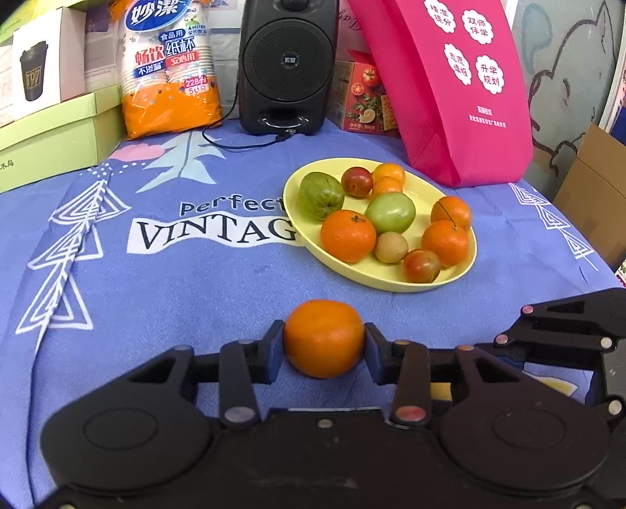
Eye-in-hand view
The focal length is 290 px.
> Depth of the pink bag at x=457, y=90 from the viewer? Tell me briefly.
Roughly 0.324 m from the viewpoint.
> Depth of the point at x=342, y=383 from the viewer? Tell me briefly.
Roughly 0.148 m from the viewpoint.
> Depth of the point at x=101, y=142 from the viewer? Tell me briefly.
Roughly 0.263 m from the viewpoint.
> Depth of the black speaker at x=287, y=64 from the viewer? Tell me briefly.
Roughly 0.311 m from the viewpoint.
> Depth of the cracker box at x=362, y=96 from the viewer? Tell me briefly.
Roughly 0.381 m from the viewpoint.
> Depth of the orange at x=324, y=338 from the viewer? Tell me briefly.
Roughly 0.129 m from the viewpoint.
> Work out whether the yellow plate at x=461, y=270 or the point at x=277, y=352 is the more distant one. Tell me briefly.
Farther: the yellow plate at x=461, y=270
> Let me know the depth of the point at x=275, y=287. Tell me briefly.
Around 0.191 m.
